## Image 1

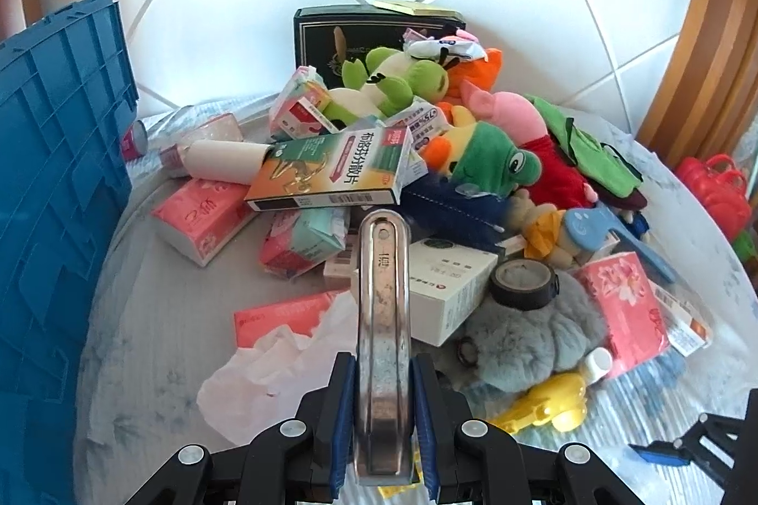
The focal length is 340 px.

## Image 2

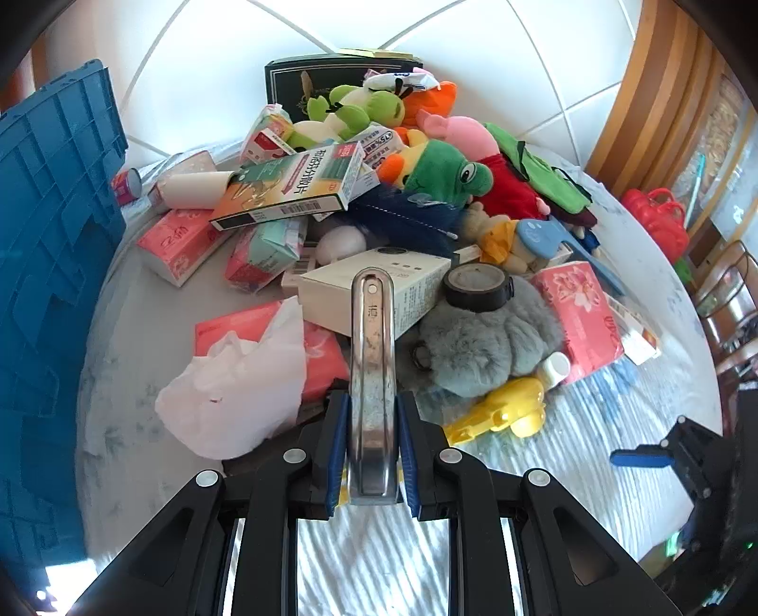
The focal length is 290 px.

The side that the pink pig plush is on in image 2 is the right.
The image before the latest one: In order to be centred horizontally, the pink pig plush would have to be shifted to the left.
